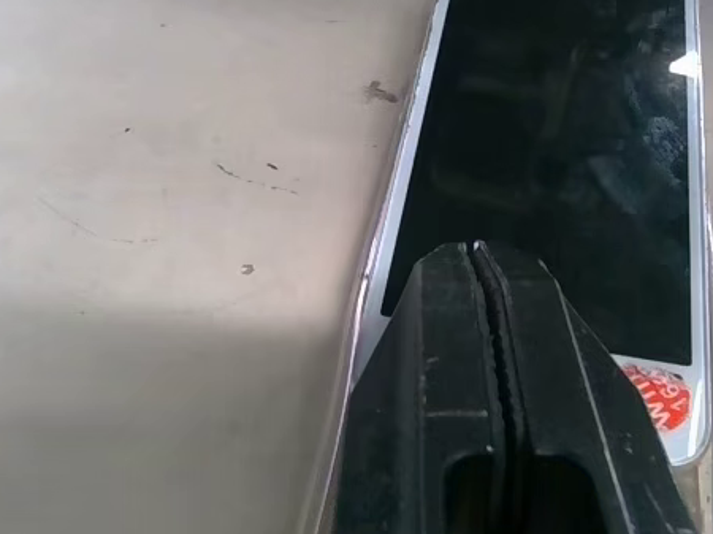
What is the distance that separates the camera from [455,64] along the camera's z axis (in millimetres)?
123

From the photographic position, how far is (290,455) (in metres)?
0.104

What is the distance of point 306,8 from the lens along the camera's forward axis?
6.04 inches

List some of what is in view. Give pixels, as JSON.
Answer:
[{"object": "clear plastic phone case", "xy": [322, 477]}]

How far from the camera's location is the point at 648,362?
9.2 centimetres

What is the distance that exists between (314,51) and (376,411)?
0.107m

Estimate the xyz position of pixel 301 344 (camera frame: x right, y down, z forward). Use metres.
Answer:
(-0.010, 0.014, 0.114)

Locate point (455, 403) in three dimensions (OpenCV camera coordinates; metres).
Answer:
(0.010, 0.013, 0.060)

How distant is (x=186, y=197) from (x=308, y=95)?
0.116 feet

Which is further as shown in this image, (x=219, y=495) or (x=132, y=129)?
(x=132, y=129)

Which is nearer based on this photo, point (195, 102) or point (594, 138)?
point (594, 138)

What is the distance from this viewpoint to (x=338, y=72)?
0.143m

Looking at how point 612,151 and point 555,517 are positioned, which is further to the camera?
point 612,151

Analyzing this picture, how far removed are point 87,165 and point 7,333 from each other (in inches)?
1.51

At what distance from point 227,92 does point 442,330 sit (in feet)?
0.317

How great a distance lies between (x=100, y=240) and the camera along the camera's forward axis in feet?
0.422

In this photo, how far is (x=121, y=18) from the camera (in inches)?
6.19

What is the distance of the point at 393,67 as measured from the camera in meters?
0.142
